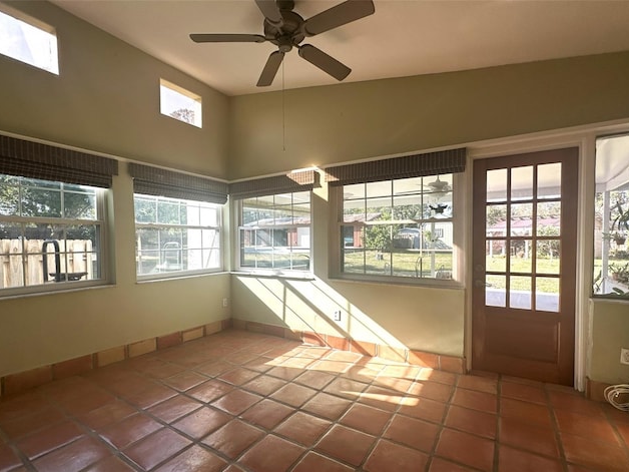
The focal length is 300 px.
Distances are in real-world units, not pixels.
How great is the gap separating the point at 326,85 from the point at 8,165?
3070 mm

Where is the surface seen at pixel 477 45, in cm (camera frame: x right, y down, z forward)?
(130, -153, 240)

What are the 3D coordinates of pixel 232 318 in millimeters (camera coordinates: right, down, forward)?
(-1193, 1197, 4351)

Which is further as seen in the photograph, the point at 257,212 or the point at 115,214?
the point at 257,212

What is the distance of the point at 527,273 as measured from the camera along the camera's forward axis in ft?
8.93

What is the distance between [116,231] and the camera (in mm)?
3099

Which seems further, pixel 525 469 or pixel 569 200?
pixel 569 200

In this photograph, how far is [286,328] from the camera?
3897 mm

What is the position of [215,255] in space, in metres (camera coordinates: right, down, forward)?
(-1.44, 0.28, 4.33)

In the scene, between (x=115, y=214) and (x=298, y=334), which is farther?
(x=298, y=334)

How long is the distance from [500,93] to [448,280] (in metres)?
1.78

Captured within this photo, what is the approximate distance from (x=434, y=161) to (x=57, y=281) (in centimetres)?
375

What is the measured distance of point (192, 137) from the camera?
3859 millimetres

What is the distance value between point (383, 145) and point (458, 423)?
8.38ft

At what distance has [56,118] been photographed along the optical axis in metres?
2.66

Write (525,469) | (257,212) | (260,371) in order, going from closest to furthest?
1. (525,469)
2. (260,371)
3. (257,212)

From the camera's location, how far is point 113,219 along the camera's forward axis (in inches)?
121

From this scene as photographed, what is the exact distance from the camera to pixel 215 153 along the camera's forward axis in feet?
13.7

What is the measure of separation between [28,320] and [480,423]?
12.0 ft

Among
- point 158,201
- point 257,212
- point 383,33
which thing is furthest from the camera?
point 257,212

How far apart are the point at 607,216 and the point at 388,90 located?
2233 mm

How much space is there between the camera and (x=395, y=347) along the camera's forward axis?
316cm

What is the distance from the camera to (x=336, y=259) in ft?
11.9
